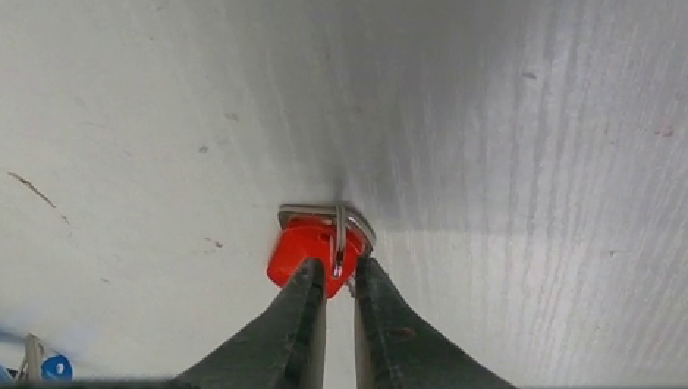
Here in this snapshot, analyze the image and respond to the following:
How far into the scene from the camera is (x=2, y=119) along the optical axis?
155 millimetres

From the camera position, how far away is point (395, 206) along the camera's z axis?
14.8 centimetres

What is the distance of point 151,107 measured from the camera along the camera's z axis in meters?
0.14

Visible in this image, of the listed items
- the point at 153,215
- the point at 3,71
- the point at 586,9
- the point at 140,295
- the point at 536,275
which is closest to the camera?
the point at 586,9

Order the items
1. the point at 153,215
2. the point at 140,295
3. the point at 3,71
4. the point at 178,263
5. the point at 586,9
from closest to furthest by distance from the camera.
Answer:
the point at 586,9
the point at 3,71
the point at 153,215
the point at 178,263
the point at 140,295

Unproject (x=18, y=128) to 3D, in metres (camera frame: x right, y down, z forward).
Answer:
(-0.081, -0.016, 0.157)

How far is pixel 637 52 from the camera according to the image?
9.6cm

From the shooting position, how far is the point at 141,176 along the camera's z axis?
16.3 centimetres

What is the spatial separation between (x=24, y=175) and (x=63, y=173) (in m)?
0.02

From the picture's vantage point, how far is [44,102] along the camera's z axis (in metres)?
0.14

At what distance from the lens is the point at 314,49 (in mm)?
111

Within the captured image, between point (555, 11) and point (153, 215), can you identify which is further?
point (153, 215)

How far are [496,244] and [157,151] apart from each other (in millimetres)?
84

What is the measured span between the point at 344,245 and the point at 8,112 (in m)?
0.09

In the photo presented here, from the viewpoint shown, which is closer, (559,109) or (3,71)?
(559,109)

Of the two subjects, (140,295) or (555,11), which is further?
(140,295)

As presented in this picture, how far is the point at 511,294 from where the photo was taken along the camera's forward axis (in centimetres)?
17.0

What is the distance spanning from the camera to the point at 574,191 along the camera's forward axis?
127 millimetres

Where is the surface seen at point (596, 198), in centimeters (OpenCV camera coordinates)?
(5.1, 0.1, 12.8)

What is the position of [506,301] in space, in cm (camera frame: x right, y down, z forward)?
(4.5, 3.0, 17.5)

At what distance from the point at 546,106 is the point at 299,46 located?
0.04m

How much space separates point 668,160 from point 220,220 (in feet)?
0.36
